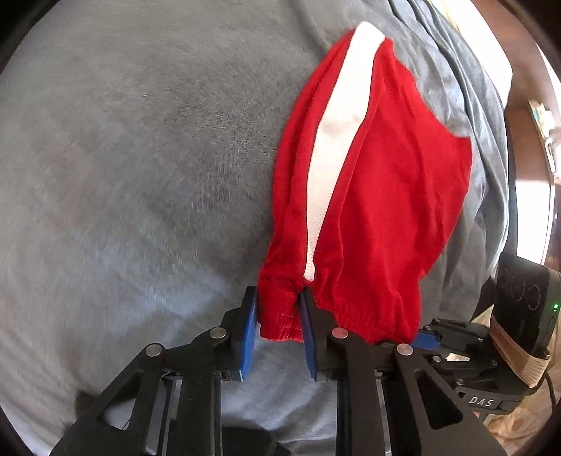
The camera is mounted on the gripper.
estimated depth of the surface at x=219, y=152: 100 millimeters
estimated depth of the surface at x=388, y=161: 139 millimeters
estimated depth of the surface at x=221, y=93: 95 millimeters
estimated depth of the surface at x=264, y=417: 134 millimeters
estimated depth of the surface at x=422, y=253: 162 millimeters
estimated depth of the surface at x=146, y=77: 75 millimeters
